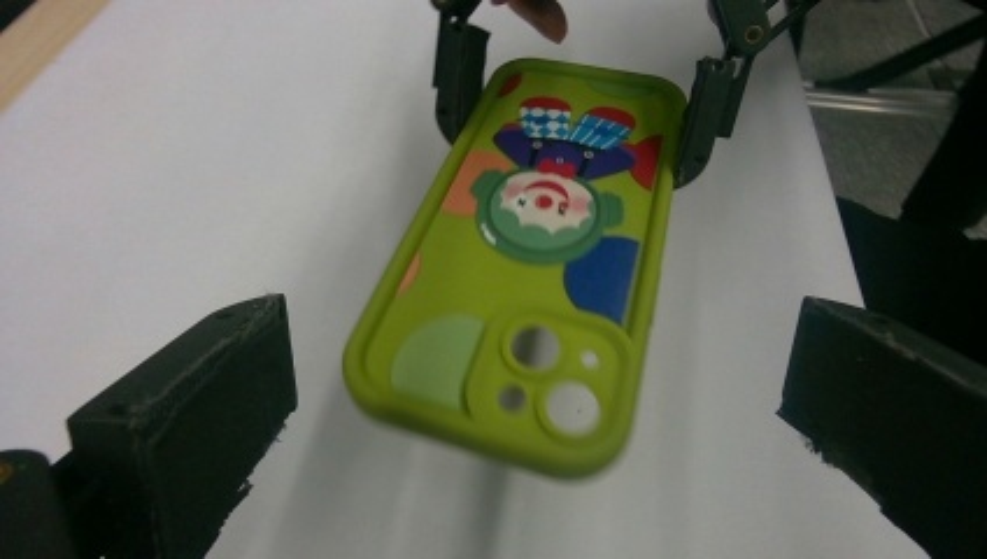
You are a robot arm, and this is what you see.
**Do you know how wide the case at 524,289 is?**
7.3cm

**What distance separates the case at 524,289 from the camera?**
14.1cm

